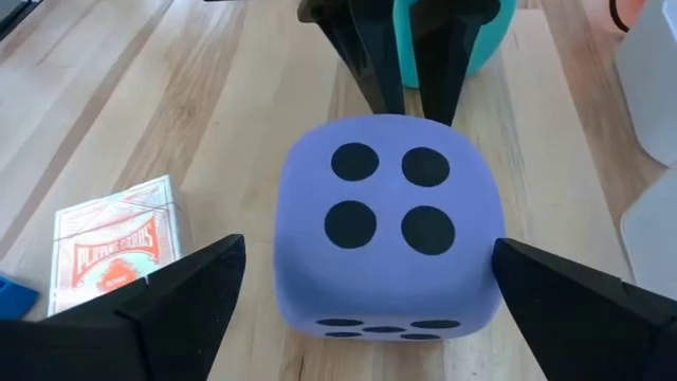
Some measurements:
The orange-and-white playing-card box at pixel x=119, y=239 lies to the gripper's left.
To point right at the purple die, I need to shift 0.2 inches to the right and 0.2 inches up.
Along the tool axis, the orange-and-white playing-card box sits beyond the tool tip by 2.7 inches.
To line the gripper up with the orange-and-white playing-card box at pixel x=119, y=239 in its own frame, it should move 5.1 inches to the left and 1.3 inches down.
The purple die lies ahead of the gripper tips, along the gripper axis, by 0.3 inches.
